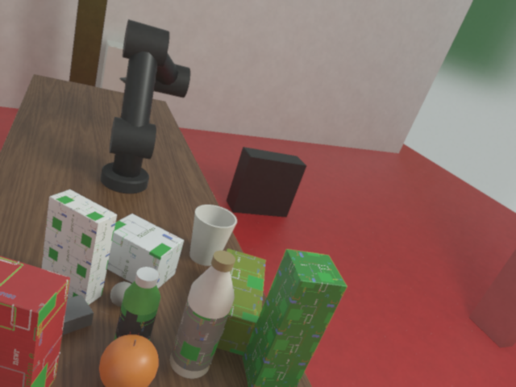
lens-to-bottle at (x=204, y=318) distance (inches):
21.1
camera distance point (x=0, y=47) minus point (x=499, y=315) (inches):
22.5
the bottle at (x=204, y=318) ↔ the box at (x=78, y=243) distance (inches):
8.9
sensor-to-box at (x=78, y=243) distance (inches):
23.6
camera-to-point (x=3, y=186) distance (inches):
33.9
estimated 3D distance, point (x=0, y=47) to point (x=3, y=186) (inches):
92.8
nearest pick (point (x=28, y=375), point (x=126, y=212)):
point (x=28, y=375)
